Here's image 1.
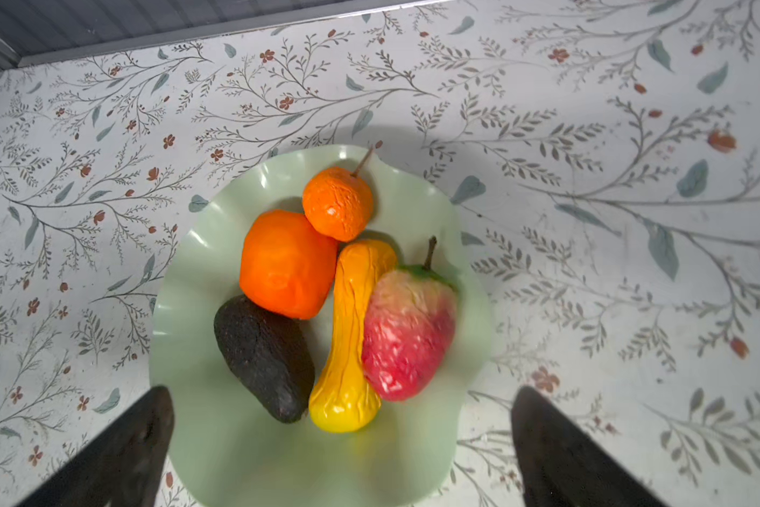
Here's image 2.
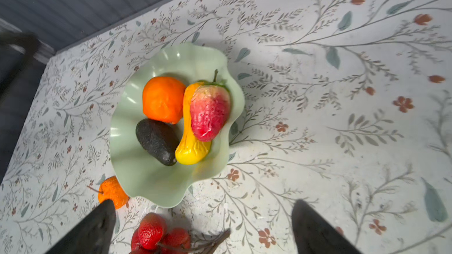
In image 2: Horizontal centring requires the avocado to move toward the right.
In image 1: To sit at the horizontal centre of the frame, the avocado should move right.
